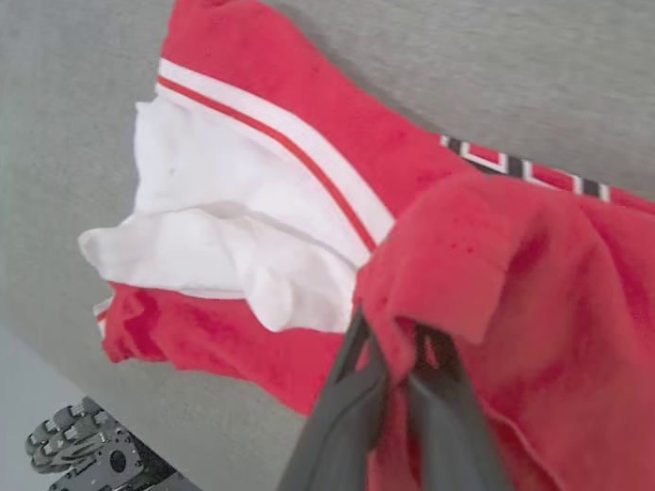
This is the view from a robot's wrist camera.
**Okay, the garment near (x=629, y=324) versus the spot at pixel (x=271, y=191): which one's closer to the camera? Reply in plain English.**
Should be the garment near (x=629, y=324).

**Find the depth of the spot at pixel (x=303, y=338). Give it in m. Reply in plain English.**
Somewhere near 0.201 m.

**How far is the spot at pixel (x=28, y=288) from me, looking through this camera? Give it in m. Reply in plain English.**
Roughly 0.341 m from the viewpoint.

**How far from the camera would you say the spot at pixel (x=618, y=322) is? Give it in m. Reply in plain English.**
0.131 m, roughly.

**What's the camera depth reading for the spot at pixel (x=374, y=159)? Give it in m. Reply in plain English.**
Approximately 0.183 m.

**Looking at this photo, is the spot at pixel (x=571, y=23) or the spot at pixel (x=255, y=33) farther from where the picture was taken? Reply in plain English.**
The spot at pixel (x=255, y=33) is the farther one.

